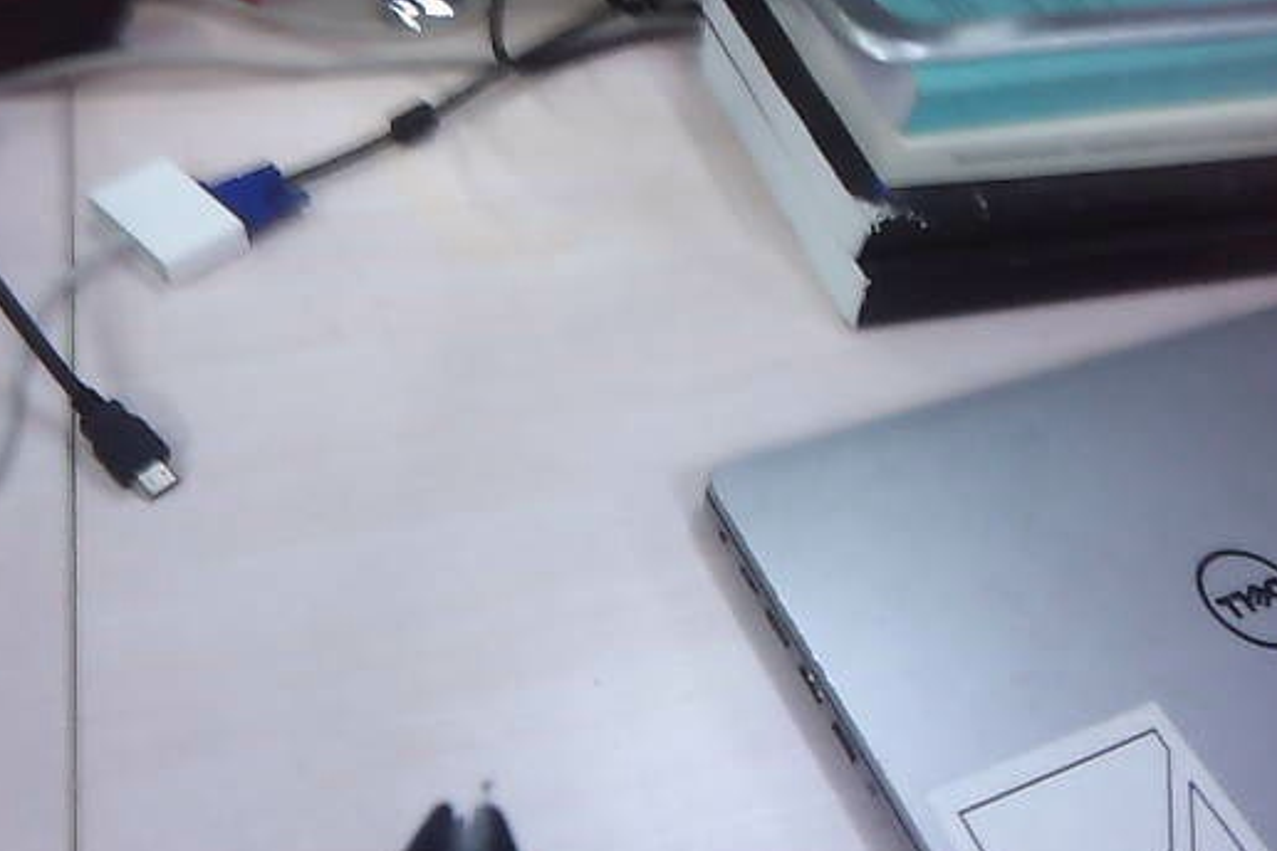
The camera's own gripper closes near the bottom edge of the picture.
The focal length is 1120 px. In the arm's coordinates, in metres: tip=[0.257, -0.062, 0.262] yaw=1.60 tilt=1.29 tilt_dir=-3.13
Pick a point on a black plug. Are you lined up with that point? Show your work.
Black plug: at (129, 449)
Going straight down, the gripper lands: below the picture
Gap right in the picture ≈ -0.139 m
Gap up in the picture ≈ 0.227 m
Picture right, in the arm's axes = (cos(yaw), sin(yaw)) = (cos(1.60), sin(1.60)) = (-0.029, 1.000)
Picture up, in the arm's axes = (-sin(yaw), cos(yaw)) = (-1.000, -0.029)
Move = gap right × picture right + gap up × picture up = -0.139 × (-0.029, 1.000) + 0.227 × (-1.000, -0.029) = (-0.223, -0.146) m
Target = tip + move = (0.257, -0.062) + (-0.223, -0.146) = (0.034, -0.208) m
Length of the move = √((-0.223)² + (-0.146)²) = 0.267 m
Lined up (within 0.02 m)? 0.267 ≥ 0.02, so no
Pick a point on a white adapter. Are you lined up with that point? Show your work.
White adapter: at (171, 216)
Going straight down, the gripper lands: below the picture
Gap right in the picture ≈ -0.156 m
Gap up in the picture ≈ 0.351 m
Picture right, in the arm's axes = (cos(yaw), sin(yaw)) = (cos(1.60), sin(1.60)) = (-0.029, 1.000)
Picture up, in the arm's axes = (-sin(yaw), cos(yaw)) = (-1.000, -0.029)
Move = gap right × picture right + gap up × picture up = -0.156 × (-0.029, 1.000) + 0.351 × (-1.000, -0.029) = (-0.346, -0.166) m
Target = tip + move = (0.257, -0.062) + (-0.346, -0.166) = (-0.089, -0.228) m
Length of the move = √((-0.346)² + (-0.166)²) = 0.384 m
Lined up (within 0.02 m)? 0.384 ≥ 0.02, so no
